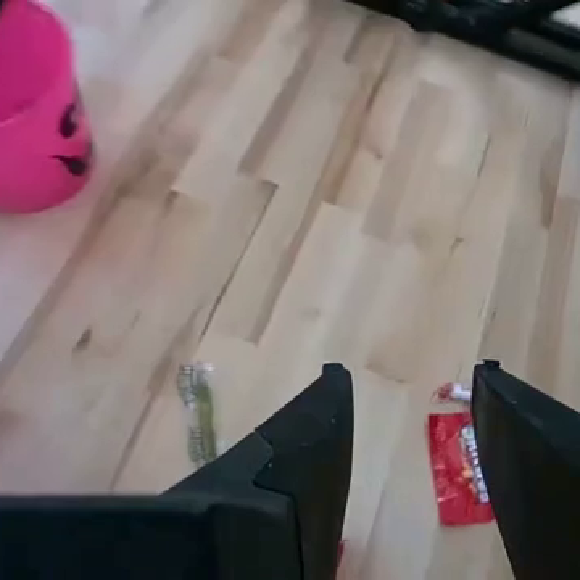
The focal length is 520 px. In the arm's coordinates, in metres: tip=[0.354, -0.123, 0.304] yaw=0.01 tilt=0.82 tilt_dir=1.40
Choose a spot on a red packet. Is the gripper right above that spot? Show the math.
Red packet: pixel (461, 492)
Where the gripper would land: (300, 503)
Error right in the picture ~ 0.122 m
Error up in the picture ~ 0.011 m
Picture right, in the arm's axes = (cos(yaw), sin(yaw)) = (cos(0.01), sin(0.01)) = (1.000, 0.010)
Picture up, in the arm's axes = (-sin(yaw), cos(yaw)) = (-0.010, 1.000)
Move = error right * picture right + error up * picture up = 0.122 * (1.000, 0.010) + 0.011 * (-0.010, 1.000) = (0.122, 0.012) m
Target = tip + move = (0.354, -0.123) + (0.122, 0.012) = (0.476, -0.111) m
Distance to move = sqrt(0.122**2 + 0.012**2) = 0.123 m
Lined up (within 0.02 m)? 0.123 >= 0.02, so no
